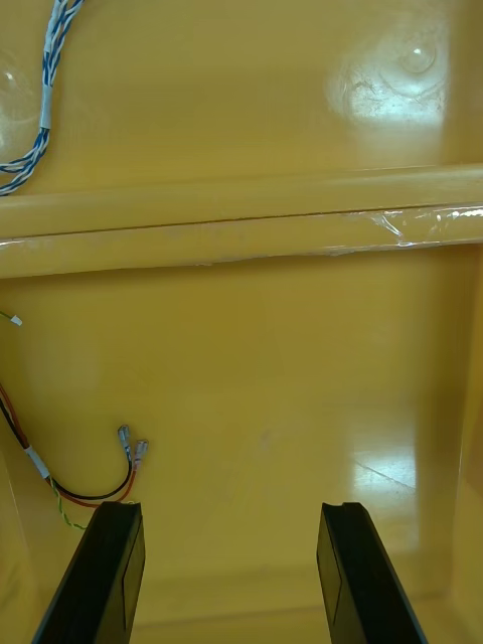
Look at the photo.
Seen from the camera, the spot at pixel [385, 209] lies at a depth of 0.167 meters.
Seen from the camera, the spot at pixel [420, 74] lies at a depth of 0.205 meters.
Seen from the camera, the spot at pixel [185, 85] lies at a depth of 0.200 meters.
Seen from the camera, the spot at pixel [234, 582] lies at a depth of 0.285 meters.
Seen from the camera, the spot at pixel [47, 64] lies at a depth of 0.189 meters.
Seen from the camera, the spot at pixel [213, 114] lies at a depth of 0.204 meters.
